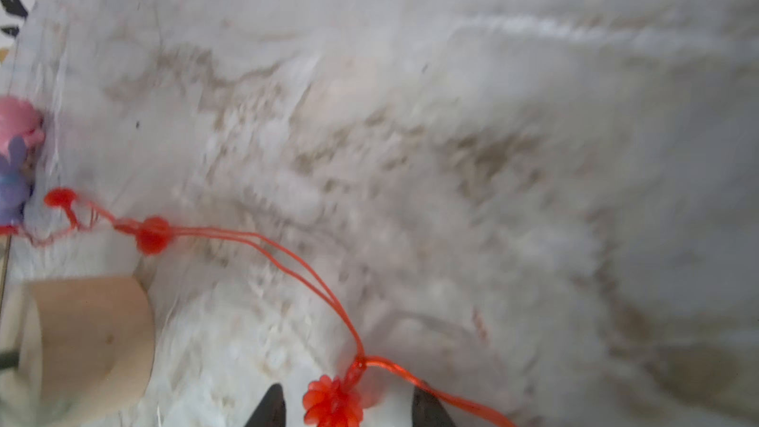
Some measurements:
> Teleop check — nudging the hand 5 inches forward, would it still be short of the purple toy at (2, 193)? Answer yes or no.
Yes
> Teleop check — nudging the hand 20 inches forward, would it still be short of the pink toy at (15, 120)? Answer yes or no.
No
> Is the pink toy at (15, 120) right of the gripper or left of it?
Left!
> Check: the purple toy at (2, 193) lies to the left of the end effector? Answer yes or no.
Yes
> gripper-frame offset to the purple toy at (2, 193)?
Left 12.5 inches, down 0.9 inches, forward 8.0 inches
